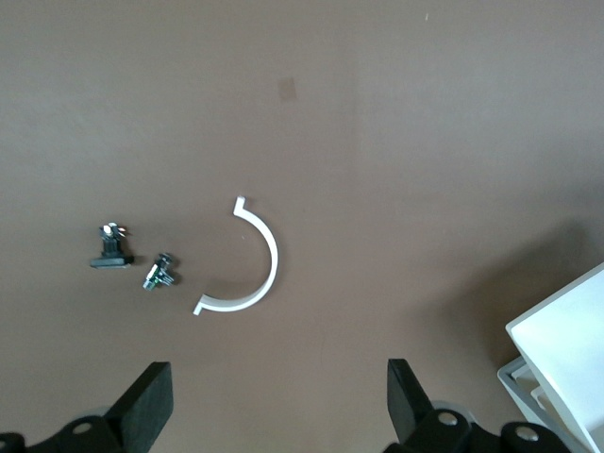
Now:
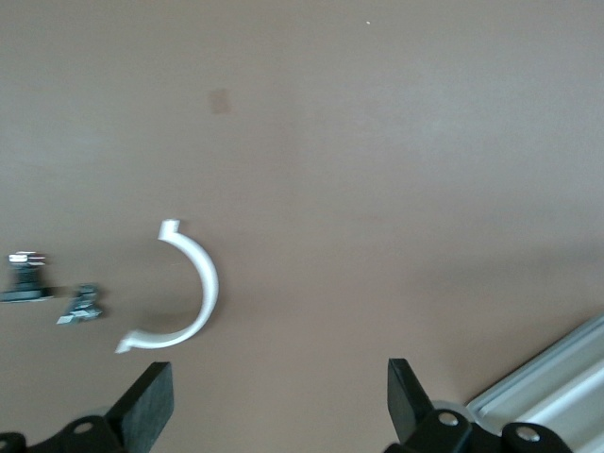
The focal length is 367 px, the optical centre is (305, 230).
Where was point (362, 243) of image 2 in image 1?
[412, 222]
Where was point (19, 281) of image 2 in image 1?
[106, 250]
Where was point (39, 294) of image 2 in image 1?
[122, 262]
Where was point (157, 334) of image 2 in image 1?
[225, 300]
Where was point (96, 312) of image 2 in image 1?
[172, 279]
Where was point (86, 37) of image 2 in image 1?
[169, 30]
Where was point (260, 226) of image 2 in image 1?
[320, 205]
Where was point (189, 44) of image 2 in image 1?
[261, 37]
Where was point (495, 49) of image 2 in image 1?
[545, 42]
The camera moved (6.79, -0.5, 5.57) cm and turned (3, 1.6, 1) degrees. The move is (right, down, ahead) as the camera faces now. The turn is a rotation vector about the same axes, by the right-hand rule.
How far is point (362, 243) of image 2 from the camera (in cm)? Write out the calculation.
In image 1: (412, 222)
Lens distortion: small
With the camera's turn undone = (412, 222) rotated by (-3, -1.6, -1) degrees = (401, 239)
Shift in x = 401 - 362 = 39 px
Pixels from centre = 401 - 305 = 96 px
Depth = (focal length × move right - pixels from centre × move ahead) / shift = (367 × 6.79 - 96 × 5.57) / 39 = (2491.93 - 534.72) / 39 = 1957.21 / 39 = 50.2 cm
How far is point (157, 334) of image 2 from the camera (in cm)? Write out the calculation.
In image 1: (225, 300)
Lens distortion: small
With the camera's turn undone = (225, 300) rotated by (-3, -1.6, -1) degrees = (215, 322)
Shift in x = 215 - 157 = 58 px
Pixels from centre = 215 - 305 = -90 px
Depth = (focal length × move right - pixels from centre × move ahead) / shift = (367 × 6.79 - (-90) × 5.57) / 58 = (2491.93 - (-501.3)) / 58 = 2993.23 / 58 = 51.6 cm
